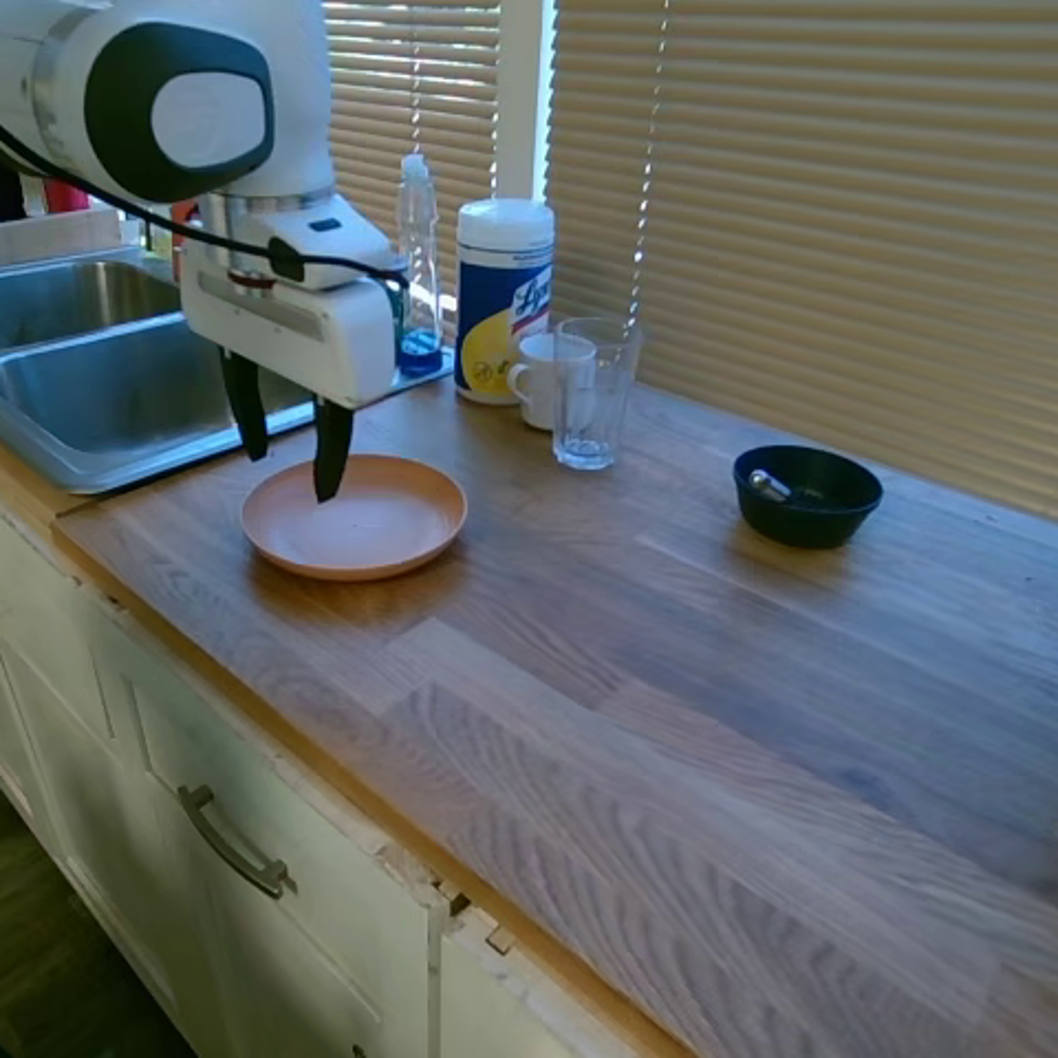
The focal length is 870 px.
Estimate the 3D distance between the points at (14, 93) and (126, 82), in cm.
8.5
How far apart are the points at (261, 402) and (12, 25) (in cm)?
28.5
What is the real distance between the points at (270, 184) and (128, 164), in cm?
9.9
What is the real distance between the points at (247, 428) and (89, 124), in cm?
27.9
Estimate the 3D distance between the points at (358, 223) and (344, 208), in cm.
1.9
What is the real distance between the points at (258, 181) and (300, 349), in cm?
10.6
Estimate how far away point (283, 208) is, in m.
0.521
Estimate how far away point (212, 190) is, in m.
0.469
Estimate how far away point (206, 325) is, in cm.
64.4
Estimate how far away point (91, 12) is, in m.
0.432
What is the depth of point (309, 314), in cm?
55.3
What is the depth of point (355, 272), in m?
0.518
